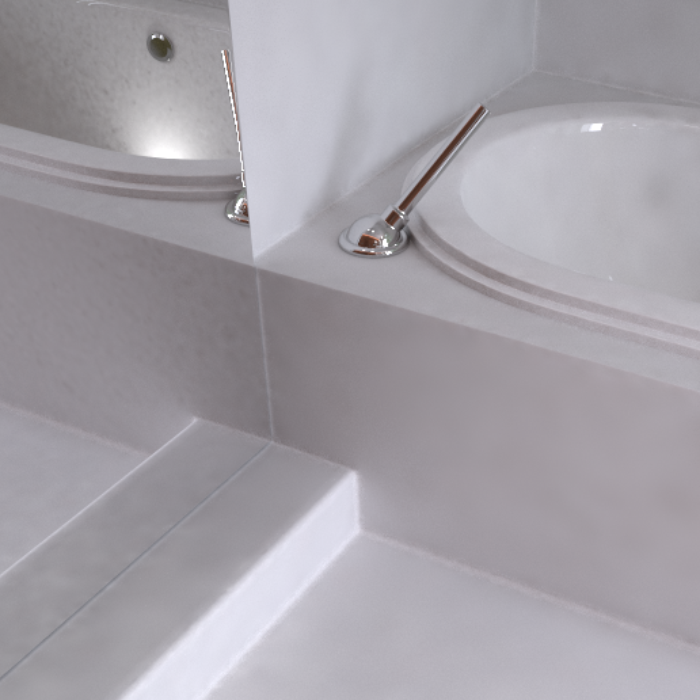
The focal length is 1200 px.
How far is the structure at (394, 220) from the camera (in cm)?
188.4
